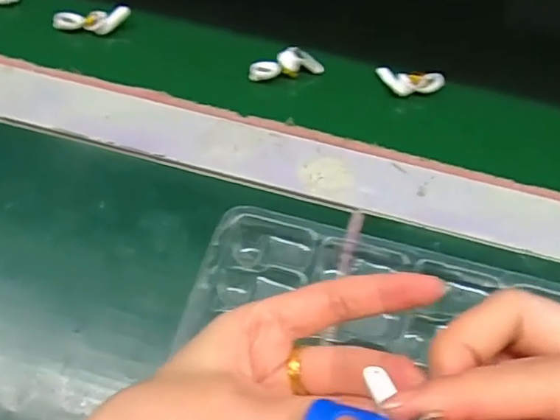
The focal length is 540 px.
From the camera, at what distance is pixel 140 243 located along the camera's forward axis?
0.310 m

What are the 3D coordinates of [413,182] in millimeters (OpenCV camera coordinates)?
(81, -17, 331)

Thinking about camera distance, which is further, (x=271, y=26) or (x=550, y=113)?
(x=271, y=26)

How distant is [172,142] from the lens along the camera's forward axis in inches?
13.50

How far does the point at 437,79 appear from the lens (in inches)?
14.77

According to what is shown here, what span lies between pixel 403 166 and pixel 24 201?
0.229 metres

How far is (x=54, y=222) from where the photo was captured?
31.4 centimetres

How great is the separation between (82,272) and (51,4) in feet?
0.780

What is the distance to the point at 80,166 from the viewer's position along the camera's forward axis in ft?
1.078

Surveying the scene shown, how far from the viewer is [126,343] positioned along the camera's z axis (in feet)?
0.924

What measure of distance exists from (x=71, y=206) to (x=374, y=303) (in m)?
0.201

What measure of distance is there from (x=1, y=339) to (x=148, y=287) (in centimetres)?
7.9

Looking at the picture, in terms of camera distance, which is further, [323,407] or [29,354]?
[29,354]

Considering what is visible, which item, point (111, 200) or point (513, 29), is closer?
point (111, 200)

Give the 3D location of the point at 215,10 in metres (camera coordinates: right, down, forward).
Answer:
(-0.083, -0.256, 0.696)

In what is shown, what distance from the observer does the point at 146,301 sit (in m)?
0.293

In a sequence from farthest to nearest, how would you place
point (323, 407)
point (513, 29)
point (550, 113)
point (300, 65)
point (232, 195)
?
1. point (513, 29)
2. point (550, 113)
3. point (300, 65)
4. point (232, 195)
5. point (323, 407)

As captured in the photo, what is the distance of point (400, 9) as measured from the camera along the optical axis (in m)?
0.993

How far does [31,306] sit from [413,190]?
0.228m

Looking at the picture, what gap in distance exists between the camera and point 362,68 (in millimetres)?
387

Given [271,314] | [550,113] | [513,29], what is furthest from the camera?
[513,29]

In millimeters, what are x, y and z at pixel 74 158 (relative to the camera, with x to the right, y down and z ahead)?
(-126, -32, 331)

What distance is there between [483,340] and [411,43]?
0.936 meters
